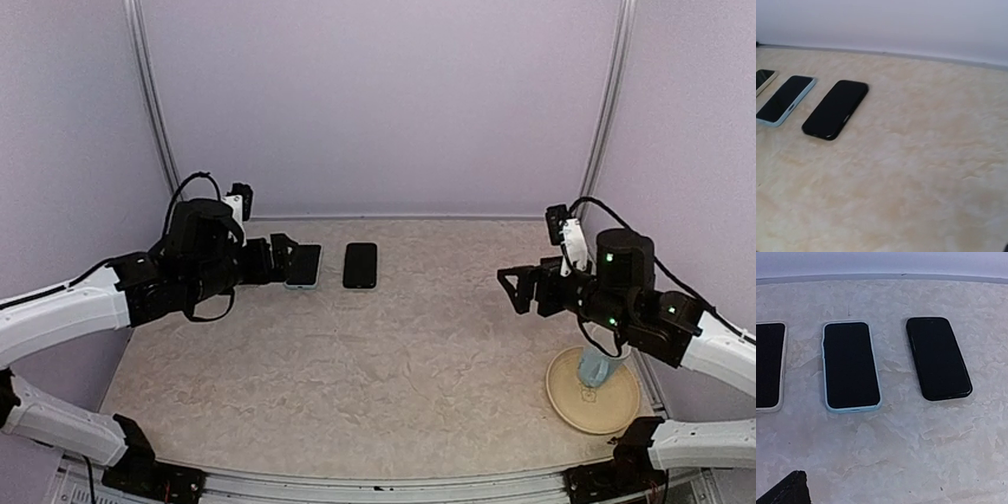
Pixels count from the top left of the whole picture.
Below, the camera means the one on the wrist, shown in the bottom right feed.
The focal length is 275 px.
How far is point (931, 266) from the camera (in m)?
0.576
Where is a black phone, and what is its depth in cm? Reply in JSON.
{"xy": [939, 357], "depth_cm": 42.0}
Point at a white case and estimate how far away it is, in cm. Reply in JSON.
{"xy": [759, 365], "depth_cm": 34.3}
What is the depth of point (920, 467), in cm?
32.1
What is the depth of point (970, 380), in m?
0.408
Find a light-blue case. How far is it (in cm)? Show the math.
Pixel: (850, 365)
Edge pixels: (823, 368), (875, 364)
Apparent size = sqrt((875 - 823)^2 + (368 - 364)^2) = 52 px
Physical size ≈ 7.4 cm
Depth = focal length * physical size / apparent size = 275 * 7.4 / 52 = 39.1 cm
